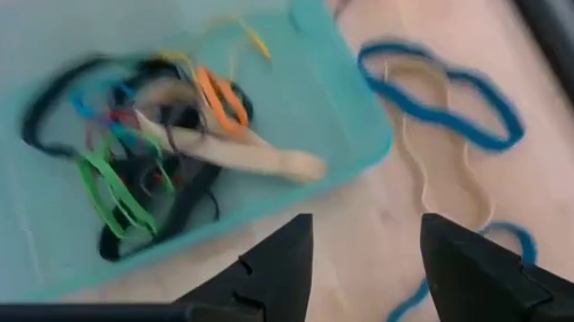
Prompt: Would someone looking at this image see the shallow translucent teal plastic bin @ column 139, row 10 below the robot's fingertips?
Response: No.

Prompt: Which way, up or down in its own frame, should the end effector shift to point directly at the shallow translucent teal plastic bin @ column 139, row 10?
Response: The gripper should go up.

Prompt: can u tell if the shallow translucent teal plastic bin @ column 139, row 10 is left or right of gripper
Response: The answer is left.

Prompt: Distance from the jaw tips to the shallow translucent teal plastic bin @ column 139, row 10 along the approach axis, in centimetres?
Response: I'd say 24 cm.

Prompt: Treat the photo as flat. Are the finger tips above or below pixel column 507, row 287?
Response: In the photo, the finger tips are above pixel column 507, row 287.

